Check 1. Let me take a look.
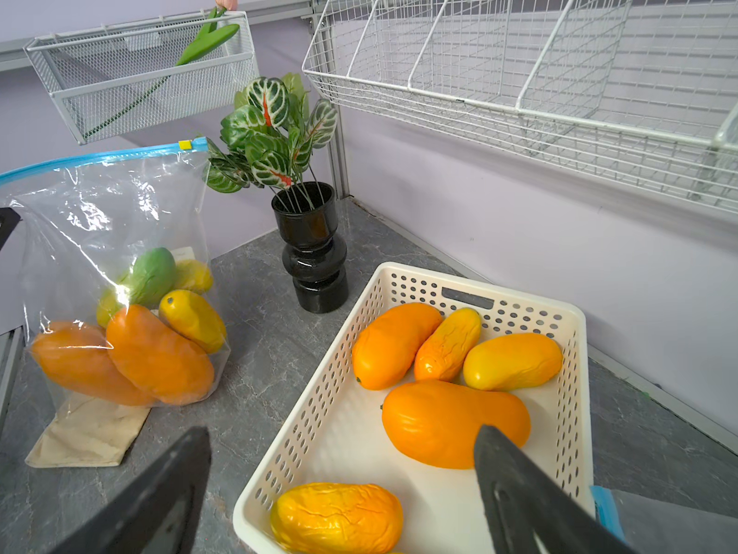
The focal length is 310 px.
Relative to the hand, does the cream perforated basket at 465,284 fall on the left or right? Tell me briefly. Hmm, right.
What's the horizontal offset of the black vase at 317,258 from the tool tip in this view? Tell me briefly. It comes to 3 centimetres to the left.
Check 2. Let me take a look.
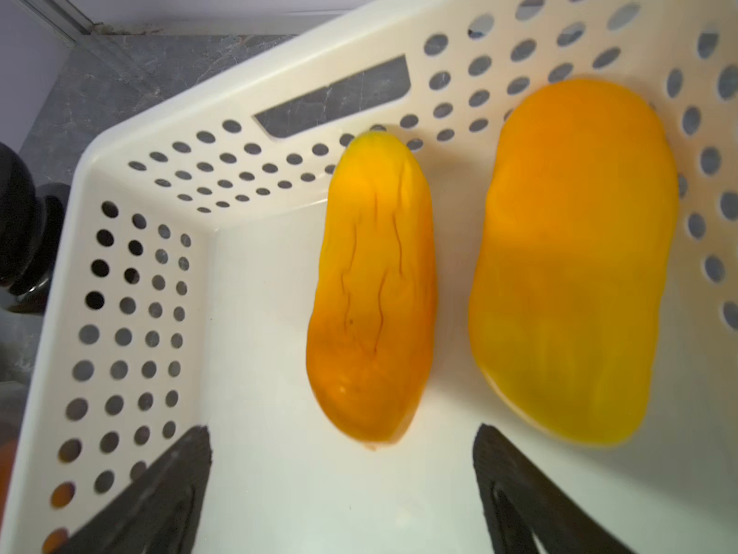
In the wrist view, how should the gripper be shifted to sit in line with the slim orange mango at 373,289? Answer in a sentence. Move 1 centimetre to the right and 3 centimetres up to align with the slim orange mango at 373,289.
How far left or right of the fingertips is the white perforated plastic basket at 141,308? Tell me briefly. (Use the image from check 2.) Maybe 10 centimetres to the left.
